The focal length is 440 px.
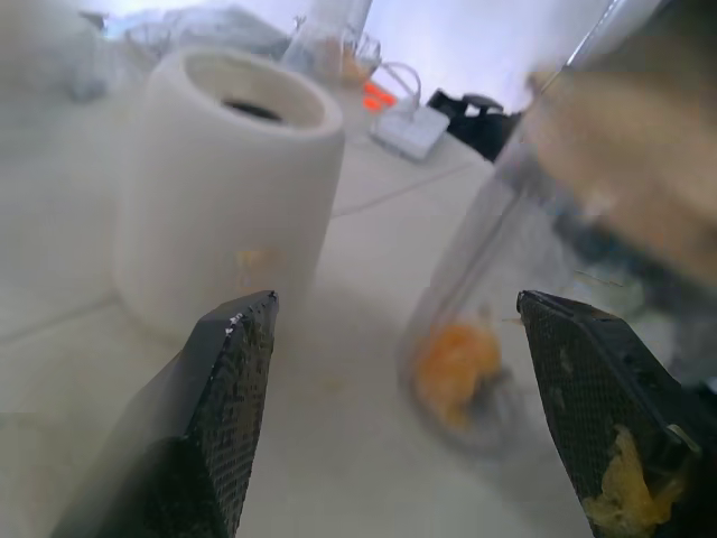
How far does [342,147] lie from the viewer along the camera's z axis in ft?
0.84

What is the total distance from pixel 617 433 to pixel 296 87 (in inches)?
10.16

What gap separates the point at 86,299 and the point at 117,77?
32.2cm

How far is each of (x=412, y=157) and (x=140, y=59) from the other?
14.26 inches

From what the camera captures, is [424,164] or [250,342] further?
[424,164]

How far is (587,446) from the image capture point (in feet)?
0.23

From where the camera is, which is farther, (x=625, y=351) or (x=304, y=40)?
(x=304, y=40)

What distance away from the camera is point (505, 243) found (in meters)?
0.21

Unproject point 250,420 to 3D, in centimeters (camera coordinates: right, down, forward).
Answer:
(-1.9, 2.6, 7.8)

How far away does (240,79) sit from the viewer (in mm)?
266

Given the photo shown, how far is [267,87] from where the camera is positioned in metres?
0.27

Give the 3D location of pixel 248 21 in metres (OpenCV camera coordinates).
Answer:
(-0.158, -0.364, 0.639)

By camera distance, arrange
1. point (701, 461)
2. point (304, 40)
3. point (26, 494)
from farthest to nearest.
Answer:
point (304, 40) → point (26, 494) → point (701, 461)

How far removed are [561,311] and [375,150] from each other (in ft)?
1.79

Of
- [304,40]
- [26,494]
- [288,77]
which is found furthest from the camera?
[304,40]

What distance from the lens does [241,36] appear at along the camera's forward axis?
0.60 meters

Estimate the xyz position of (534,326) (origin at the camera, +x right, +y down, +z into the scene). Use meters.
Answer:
(0.038, 0.012, 0.093)

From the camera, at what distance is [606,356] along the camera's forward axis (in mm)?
67

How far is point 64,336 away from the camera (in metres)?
0.25

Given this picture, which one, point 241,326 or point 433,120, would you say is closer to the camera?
point 241,326

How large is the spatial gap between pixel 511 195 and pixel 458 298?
7.2 cm

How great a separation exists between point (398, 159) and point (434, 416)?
0.40 metres

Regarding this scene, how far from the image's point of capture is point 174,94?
0.674 feet
